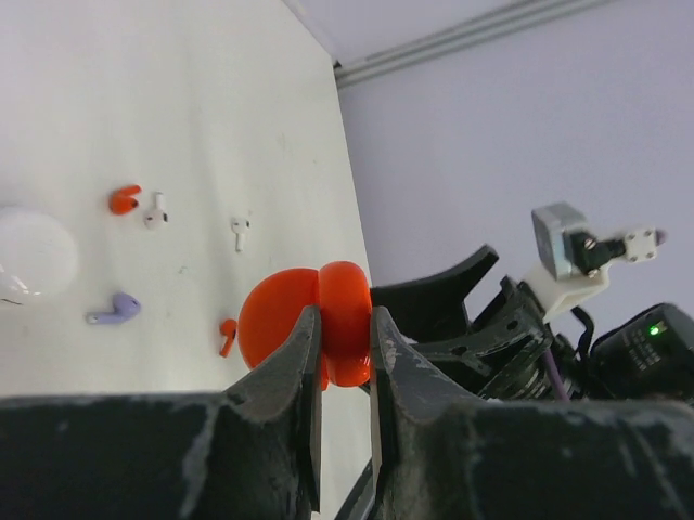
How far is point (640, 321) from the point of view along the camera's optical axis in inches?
10.49

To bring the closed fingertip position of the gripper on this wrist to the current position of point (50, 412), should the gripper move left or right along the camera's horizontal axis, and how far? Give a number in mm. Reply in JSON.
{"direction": "left", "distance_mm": 22}

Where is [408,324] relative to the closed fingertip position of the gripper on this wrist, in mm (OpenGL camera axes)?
(48, -35, -204)

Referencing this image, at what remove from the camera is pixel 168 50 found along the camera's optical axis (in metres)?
0.356

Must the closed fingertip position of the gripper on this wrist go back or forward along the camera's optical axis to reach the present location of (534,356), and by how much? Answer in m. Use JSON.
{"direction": "forward", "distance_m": 0.081}

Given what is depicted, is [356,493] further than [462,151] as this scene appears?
No

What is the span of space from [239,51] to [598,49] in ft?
2.062

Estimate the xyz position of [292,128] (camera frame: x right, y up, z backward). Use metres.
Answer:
(-0.084, 0.178, -0.576)

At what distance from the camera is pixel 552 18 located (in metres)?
0.746

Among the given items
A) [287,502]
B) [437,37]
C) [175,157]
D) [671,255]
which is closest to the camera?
[287,502]

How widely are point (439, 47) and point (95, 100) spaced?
2.252 feet

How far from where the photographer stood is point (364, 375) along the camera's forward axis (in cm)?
14.9

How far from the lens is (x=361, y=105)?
0.864m

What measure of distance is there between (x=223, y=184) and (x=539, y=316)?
11.69 inches

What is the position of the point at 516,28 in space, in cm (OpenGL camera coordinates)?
(29.5, 41.7, -75.7)

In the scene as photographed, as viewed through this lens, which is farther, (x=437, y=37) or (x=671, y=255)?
(x=437, y=37)

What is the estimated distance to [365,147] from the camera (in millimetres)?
864

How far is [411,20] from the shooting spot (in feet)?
2.410

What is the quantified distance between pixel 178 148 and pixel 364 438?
48.3cm

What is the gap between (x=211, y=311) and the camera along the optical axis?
0.352 metres

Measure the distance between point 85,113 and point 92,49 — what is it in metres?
0.050

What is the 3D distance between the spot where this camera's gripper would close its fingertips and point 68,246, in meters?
0.169

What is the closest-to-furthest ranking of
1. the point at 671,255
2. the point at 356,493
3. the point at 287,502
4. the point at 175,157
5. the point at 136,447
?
the point at 136,447 → the point at 287,502 → the point at 175,157 → the point at 356,493 → the point at 671,255

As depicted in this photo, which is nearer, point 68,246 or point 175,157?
point 68,246

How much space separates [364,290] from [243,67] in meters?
0.419

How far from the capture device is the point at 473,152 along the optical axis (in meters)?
0.801

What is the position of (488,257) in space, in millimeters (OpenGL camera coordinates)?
(104, 1, -328)
